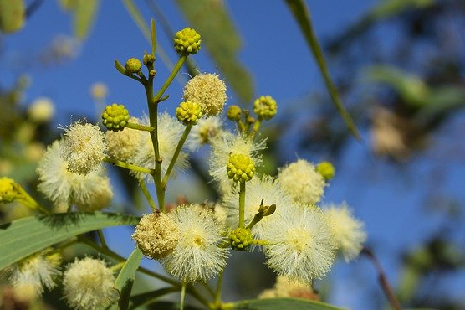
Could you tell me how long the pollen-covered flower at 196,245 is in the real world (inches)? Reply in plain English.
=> Roughly 0.5 in.
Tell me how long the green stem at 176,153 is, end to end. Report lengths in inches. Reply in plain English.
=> Probably 0.4 in.
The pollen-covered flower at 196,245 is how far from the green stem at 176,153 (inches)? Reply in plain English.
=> Somewhere around 0.6 in.
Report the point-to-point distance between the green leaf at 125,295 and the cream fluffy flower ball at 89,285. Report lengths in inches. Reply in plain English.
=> roughly 0.8 in
